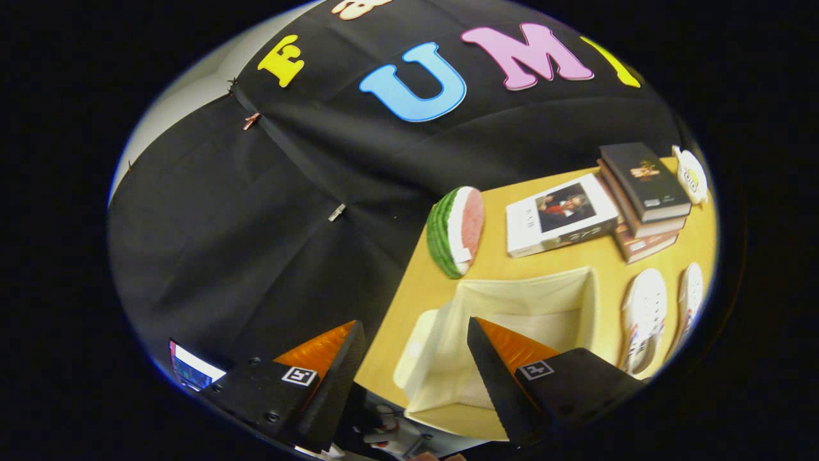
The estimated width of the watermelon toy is 0.143 m.
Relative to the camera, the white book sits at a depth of 0.373 m.
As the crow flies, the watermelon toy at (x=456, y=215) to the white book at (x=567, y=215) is 0.275 m.
